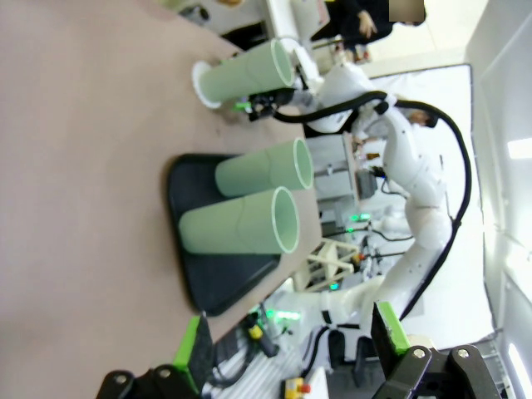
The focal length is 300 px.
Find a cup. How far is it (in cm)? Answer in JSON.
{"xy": [258, 224], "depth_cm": 36.4}
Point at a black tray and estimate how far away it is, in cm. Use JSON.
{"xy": [219, 278], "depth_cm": 50.5}
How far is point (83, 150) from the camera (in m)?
0.302
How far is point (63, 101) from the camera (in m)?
0.276
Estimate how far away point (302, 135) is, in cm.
106.2
